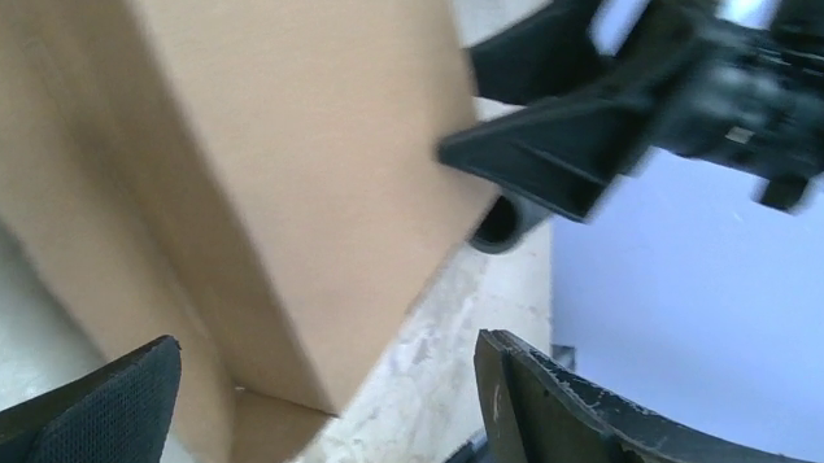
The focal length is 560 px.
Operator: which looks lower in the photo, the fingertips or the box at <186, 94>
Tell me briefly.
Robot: The fingertips are lower in the photo.
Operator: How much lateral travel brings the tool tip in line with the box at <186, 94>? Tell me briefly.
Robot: It comes to 4.5 centimetres left.
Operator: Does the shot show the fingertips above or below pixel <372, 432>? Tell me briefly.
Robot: The fingertips appear above pixel <372, 432> in the shot.
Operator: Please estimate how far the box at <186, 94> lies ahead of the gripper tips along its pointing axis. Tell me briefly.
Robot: It's 6.1 centimetres.
